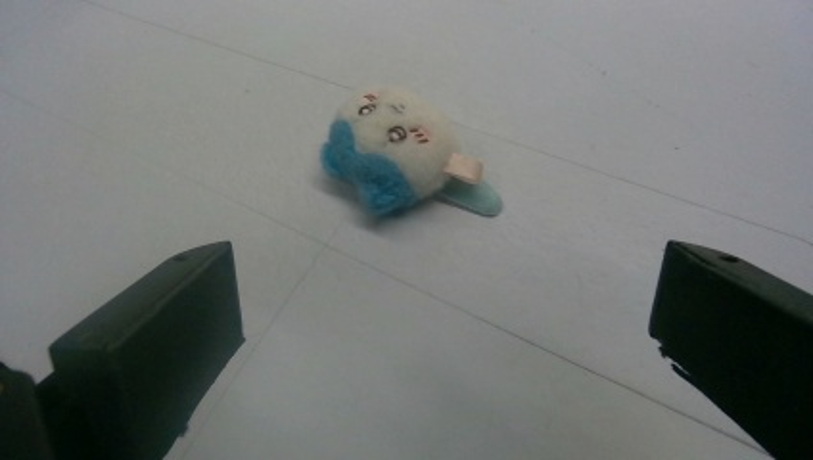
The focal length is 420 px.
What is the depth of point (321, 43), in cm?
26.5
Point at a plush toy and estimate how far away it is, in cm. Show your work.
Pixel: (399, 150)
Edge pixels: (371, 212), (451, 124)
Span in pixels = sqrt((451 - 371)**2 + (212 - 124)**2) = 119 px
Physical span ~ 5.3 cm
Depth = focal length * physical span / span in pixels = 420 * 5.3 / 119 = 18.7 cm
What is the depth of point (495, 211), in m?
0.193
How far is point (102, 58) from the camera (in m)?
0.276
